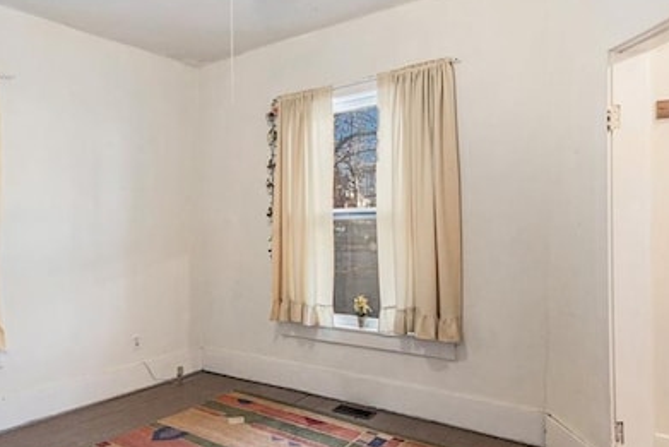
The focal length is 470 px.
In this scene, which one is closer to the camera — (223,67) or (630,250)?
(630,250)

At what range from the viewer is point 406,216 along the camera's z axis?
329 centimetres

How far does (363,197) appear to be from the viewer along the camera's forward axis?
3.62 meters

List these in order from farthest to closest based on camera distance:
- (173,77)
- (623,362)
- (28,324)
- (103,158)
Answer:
1. (173,77)
2. (103,158)
3. (28,324)
4. (623,362)

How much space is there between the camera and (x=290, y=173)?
3.74 m

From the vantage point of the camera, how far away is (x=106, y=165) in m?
3.56

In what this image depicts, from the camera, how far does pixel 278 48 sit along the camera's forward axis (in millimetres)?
3942

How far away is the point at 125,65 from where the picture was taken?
146 inches

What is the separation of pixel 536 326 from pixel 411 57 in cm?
192

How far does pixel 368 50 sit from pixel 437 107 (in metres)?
0.73

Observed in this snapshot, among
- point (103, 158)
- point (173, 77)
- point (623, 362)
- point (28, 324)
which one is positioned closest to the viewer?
point (623, 362)

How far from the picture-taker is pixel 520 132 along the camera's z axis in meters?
3.05

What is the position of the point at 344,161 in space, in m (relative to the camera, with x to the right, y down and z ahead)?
(0.05, -0.48, 3.69)

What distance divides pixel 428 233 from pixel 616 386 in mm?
1263

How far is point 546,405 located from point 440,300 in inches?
32.2

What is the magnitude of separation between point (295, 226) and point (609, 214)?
6.72 ft

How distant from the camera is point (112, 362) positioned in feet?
11.5

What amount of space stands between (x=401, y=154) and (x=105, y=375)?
110 inches

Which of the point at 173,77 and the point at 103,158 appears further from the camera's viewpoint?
the point at 173,77

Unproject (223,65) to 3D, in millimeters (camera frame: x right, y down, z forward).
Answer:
(-1047, -1451, 4234)

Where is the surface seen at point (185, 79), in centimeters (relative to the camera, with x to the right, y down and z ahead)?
(-143, -136, 429)

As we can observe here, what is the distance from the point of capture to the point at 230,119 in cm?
420

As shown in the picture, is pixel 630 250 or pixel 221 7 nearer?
pixel 630 250
